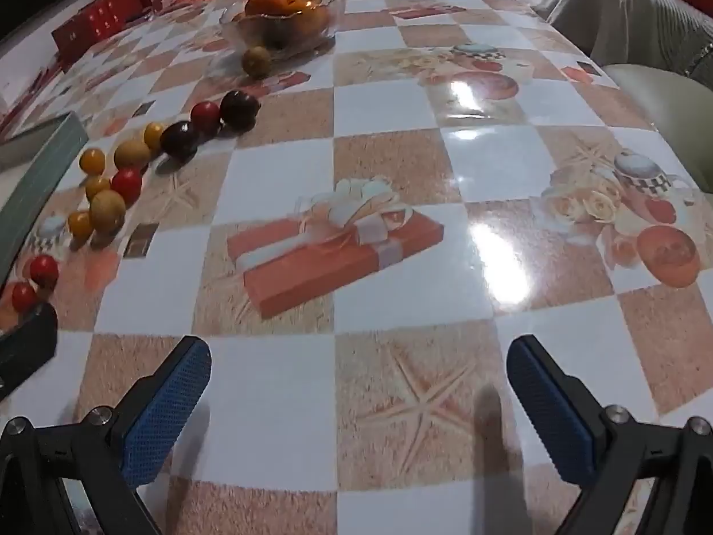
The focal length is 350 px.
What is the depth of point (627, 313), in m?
0.12
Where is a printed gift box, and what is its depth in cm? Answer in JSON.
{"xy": [354, 232], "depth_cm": 16.7}
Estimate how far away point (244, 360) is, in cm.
13.4
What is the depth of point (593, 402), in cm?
6.6
